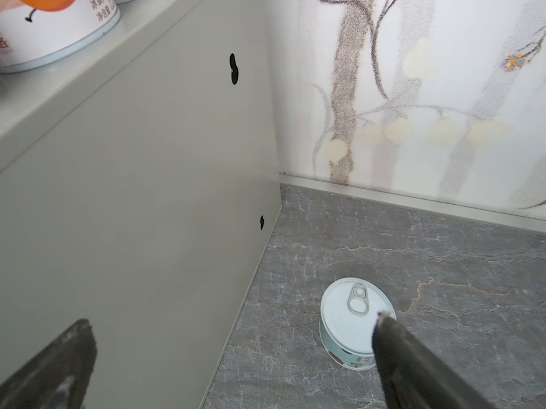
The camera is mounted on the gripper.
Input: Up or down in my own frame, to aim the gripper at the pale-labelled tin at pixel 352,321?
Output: down
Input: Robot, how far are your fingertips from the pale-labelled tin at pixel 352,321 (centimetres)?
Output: 26.1 centimeters
